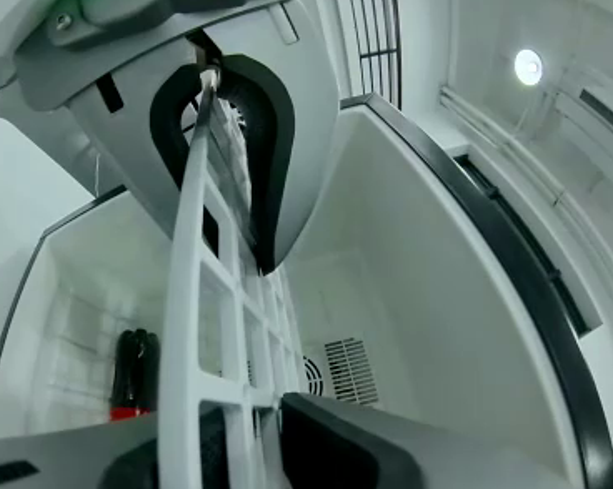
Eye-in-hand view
estimated depth of point column 179, row 107: 7.9 centimeters.
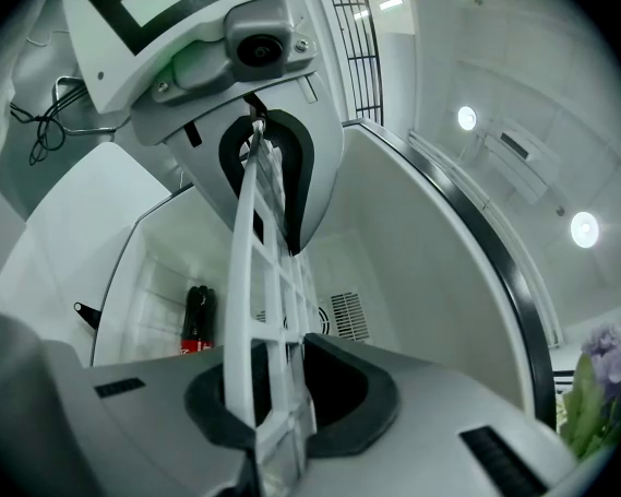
estimated depth of point column 432, row 145: 345.0 centimeters.
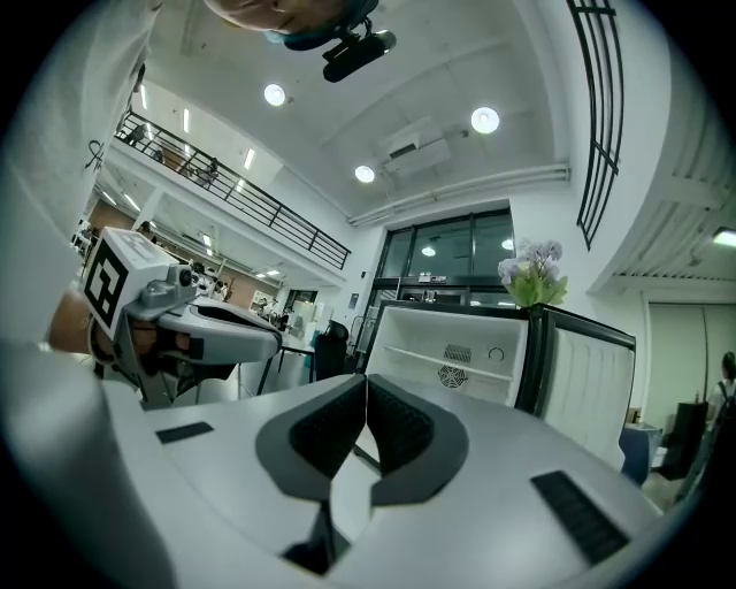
estimated depth of point column 332, row 394: 8.1 centimeters.
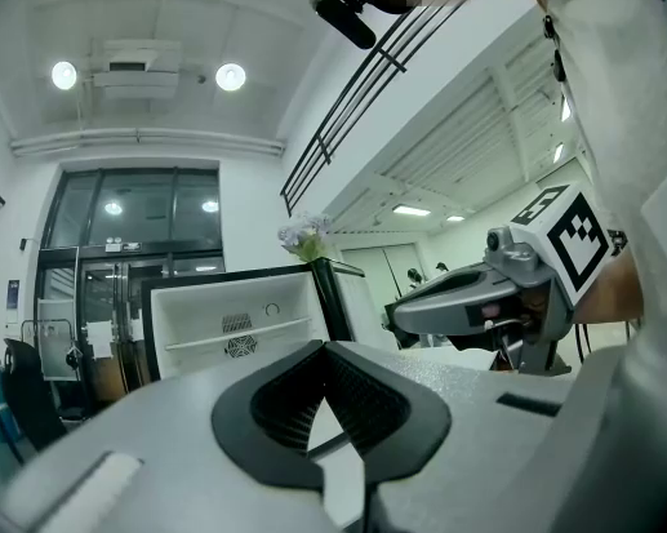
estimated depth of point column 376, row 200: 310.5 centimeters.
